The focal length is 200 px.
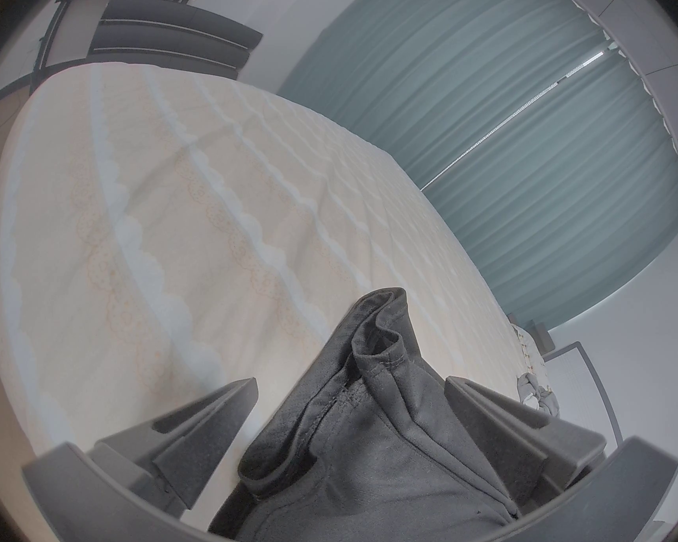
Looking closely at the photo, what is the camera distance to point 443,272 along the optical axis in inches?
17.10

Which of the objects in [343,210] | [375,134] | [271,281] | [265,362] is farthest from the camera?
[375,134]

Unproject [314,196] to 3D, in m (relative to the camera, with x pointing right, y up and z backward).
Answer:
(-0.029, 0.087, -0.232)

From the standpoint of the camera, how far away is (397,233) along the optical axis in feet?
1.150

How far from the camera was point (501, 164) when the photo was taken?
42.90 inches

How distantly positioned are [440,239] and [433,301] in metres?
0.423

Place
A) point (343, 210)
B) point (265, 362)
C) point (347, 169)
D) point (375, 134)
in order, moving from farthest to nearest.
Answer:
point (375, 134)
point (347, 169)
point (343, 210)
point (265, 362)

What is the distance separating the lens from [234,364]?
9.1 centimetres

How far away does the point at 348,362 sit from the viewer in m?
0.124

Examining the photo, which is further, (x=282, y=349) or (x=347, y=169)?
(x=347, y=169)

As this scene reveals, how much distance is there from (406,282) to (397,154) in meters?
1.484

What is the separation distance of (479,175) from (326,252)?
157.2 cm

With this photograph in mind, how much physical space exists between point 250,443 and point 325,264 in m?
0.142

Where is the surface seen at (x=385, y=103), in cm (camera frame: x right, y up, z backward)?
(33.2, 127.6, -127.3)

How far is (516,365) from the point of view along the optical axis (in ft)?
1.983

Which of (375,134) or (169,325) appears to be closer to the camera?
(169,325)

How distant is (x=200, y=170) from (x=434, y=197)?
1577mm

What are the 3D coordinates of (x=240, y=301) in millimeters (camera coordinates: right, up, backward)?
(-58, -17, -113)

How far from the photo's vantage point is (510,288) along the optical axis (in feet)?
4.456

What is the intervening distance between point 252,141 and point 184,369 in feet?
0.837

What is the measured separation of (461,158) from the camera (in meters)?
1.206

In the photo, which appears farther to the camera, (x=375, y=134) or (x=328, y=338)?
(x=375, y=134)

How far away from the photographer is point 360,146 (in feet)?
2.128
